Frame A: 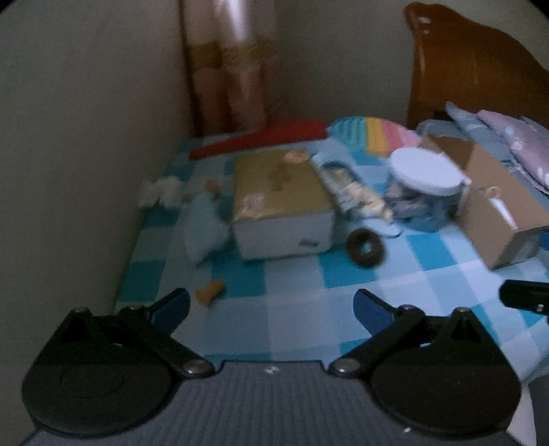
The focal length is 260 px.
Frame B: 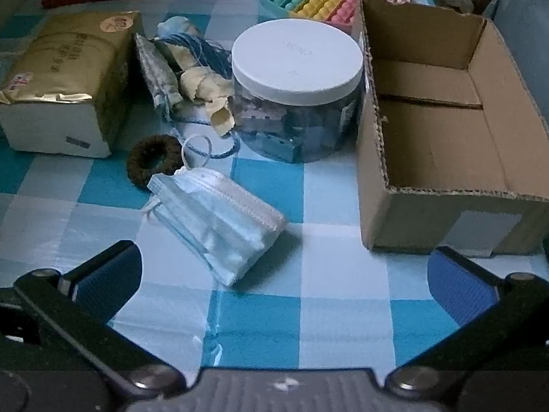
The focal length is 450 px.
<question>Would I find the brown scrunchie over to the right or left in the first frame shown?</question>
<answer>Right.</answer>
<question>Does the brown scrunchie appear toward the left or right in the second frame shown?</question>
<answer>Left.</answer>
